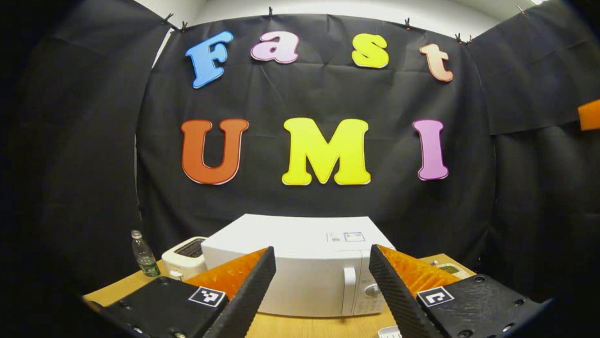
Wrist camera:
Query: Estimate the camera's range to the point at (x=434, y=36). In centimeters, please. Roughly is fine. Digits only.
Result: 73
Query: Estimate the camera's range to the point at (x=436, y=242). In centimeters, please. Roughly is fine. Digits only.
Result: 72
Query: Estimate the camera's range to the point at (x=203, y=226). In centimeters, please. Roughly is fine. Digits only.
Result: 74
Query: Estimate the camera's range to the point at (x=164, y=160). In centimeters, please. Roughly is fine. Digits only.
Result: 72
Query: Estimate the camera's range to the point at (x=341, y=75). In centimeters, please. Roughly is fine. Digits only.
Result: 76
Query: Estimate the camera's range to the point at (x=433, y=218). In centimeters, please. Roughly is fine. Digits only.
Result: 72
